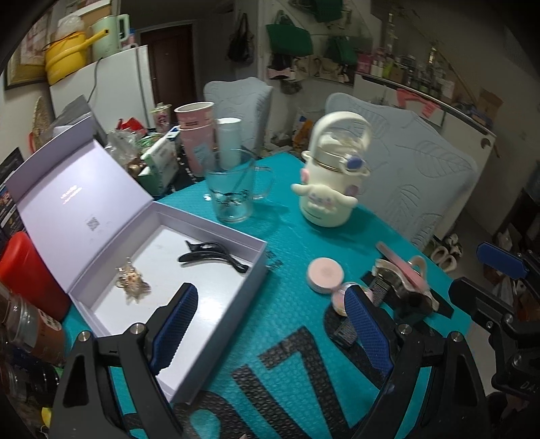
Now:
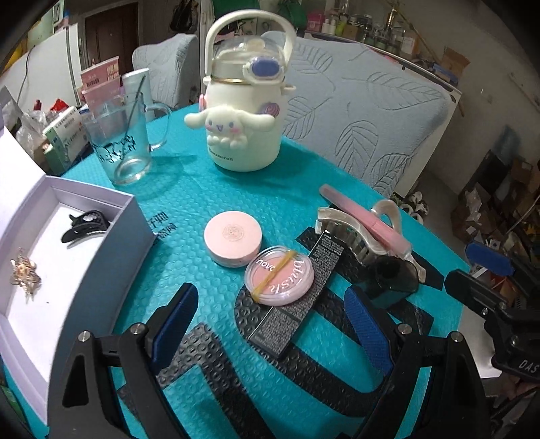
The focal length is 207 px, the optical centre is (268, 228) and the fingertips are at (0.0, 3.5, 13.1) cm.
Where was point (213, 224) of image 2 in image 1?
[314, 265]
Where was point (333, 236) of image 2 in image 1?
[383, 278]
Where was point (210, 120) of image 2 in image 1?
[313, 193]
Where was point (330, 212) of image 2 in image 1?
[383, 262]
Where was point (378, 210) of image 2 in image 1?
[413, 262]
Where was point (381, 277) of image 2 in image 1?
[410, 305]
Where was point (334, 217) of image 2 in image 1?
[385, 266]
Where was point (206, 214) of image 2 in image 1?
[304, 257]
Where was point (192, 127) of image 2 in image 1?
[298, 194]
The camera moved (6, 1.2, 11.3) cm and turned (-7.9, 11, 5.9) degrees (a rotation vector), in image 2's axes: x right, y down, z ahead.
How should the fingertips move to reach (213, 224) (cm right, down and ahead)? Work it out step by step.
Same point in image 1: (314, 265)
Lens distortion: small
Without the rotation = (314, 265) rotated by (7.9, -11, -5.9) degrees = (275, 233)
Parallax in x = 275 - 213 = 62 px
Pixels from centre = 275 - 268 = 7 px
Depth = (focal length × move right - pixels from centre × move ahead) / parallax = (207 × 6 - 7 × 11.3) / 62 = (1242 - 79.1) / 62 = 1162.9 / 62 = 18.8 cm
Right of the camera = (x - centre x) × depth / focal length = (213 - 268) × 18.8 / 207 = -5.0 cm
Down from the camera = (y - centre y) × depth / focal length = (224 - 228) × 18.8 / 207 = -0.4 cm
Offset = (right, down, depth) - fingertips = (-5.0, -0.4, 18.8) - (0.0, 3.5, 13.1) = (-5.0, -3.9, 5.7) cm
Would the fingertips close on that exact spot? no
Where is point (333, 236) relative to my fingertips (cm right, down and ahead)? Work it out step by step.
Same point in image 1: (383, 278)
Lens distortion: too large to triangulate
Depth ≈ 18.7 cm
Right of the camera = (x - centre x) × depth / focal length = (333 - 268) × 18.7 / 207 = 5.9 cm
Down from the camera = (y - centre y) × depth / focal length = (236 - 228) × 18.7 / 207 = 0.7 cm
Offset = (right, down, depth) - fingertips = (5.9, 0.7, 18.7) - (0.0, 3.5, 13.1) = (5.9, -2.8, 5.6) cm
Would the fingertips close on that exact spot? no
